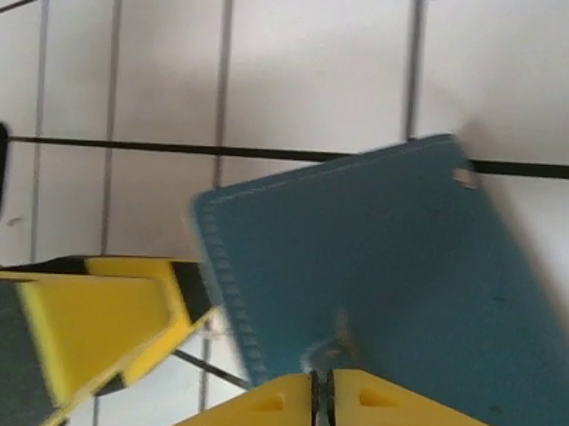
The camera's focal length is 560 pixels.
Prompt: How far into the scene is point (197, 344), counting from the camera? A rough figure will do.
Response: Approx. 11 inches

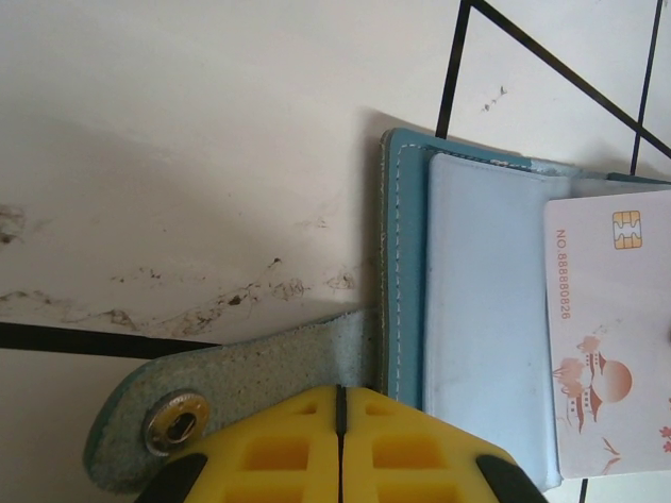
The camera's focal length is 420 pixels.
Prompt: How far into the scene is point (403, 371), counting from the camera? A rough figure will do.
Response: Approx. 4 inches

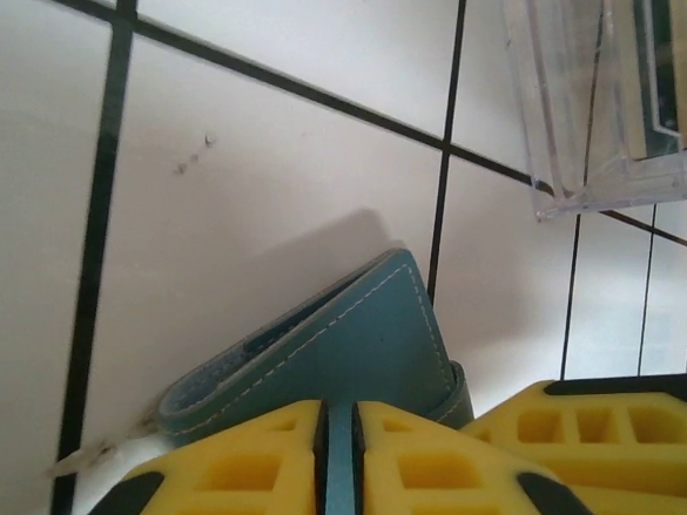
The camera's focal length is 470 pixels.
Prompt: How far into the scene is point (240, 208), counting from the camera? A rough figure will do.
Response: Approx. 4 inches

